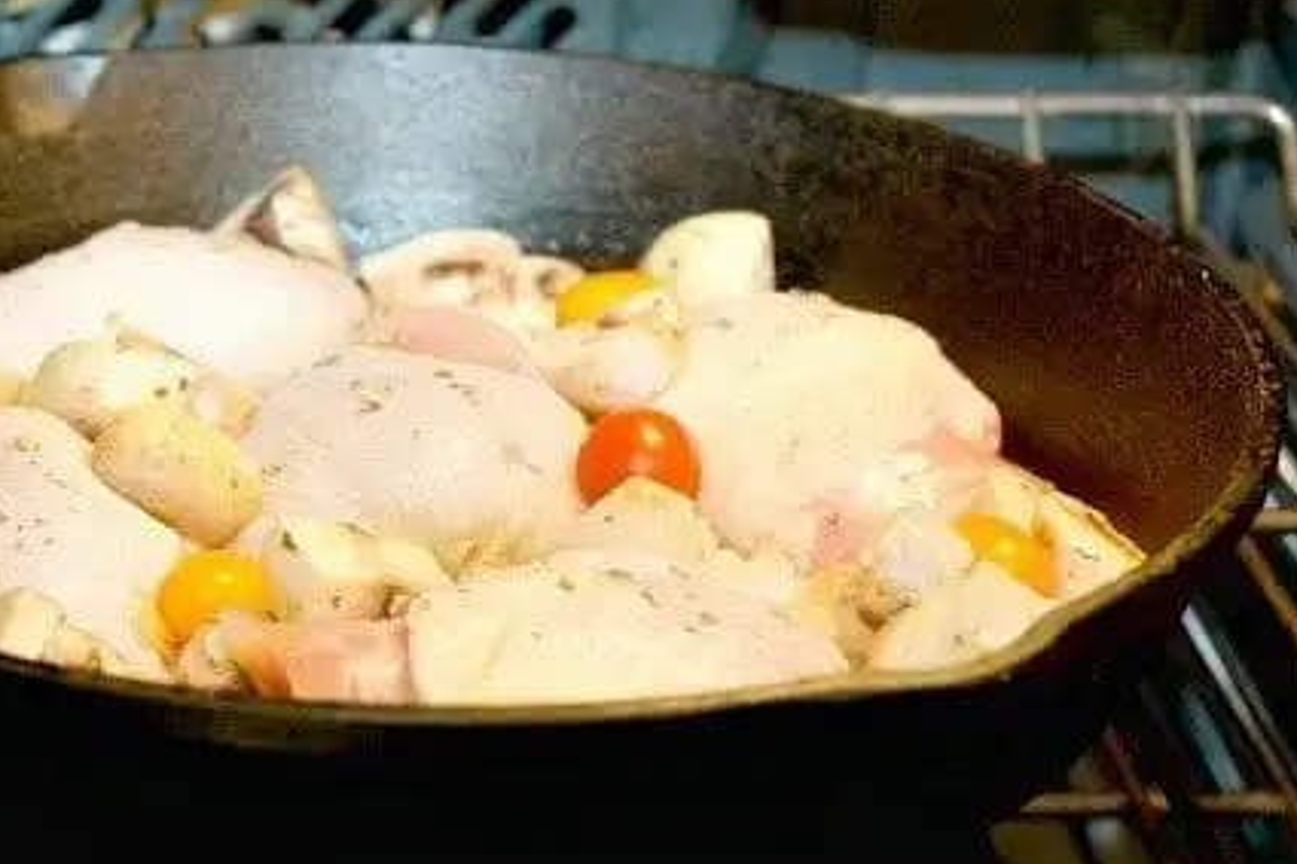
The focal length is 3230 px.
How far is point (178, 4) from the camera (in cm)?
66.4
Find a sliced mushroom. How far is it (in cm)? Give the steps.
Location: (129, 383)
Opposite edges: (32, 377), (254, 401)
Size in the image = sqrt((254 - 32)^2 + (401 - 377)^2) = 223 px
Actual size: about 3.9 cm
Distance from the camera = focal length * actual size / size in the image = 3230 * 3.9 / 223 = 56.5 cm
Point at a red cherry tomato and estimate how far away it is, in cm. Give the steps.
Location: (636, 453)
Opposite edges: (578, 459), (694, 450)
Size in the image = sqrt((694 - 578)^2 + (459 - 450)^2) = 116 px
Actual size: about 2.0 cm
Distance from the camera = focal length * actual size / size in the image = 3230 * 2.0 / 116 = 55.7 cm
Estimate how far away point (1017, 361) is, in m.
0.592
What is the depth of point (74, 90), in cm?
62.9
